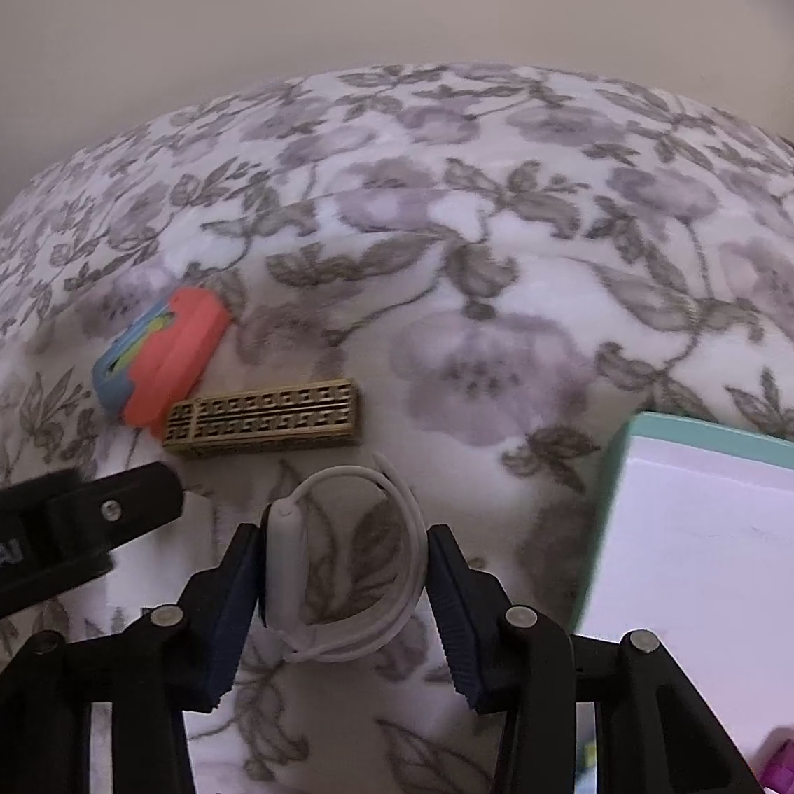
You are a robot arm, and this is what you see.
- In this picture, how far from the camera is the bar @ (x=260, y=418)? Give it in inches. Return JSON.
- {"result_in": 6.1}
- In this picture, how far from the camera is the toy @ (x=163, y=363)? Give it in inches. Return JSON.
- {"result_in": 6.9}
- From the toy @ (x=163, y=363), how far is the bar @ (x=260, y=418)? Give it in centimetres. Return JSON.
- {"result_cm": 5.7}
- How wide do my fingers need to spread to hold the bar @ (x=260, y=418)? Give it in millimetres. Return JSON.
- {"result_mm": 23}
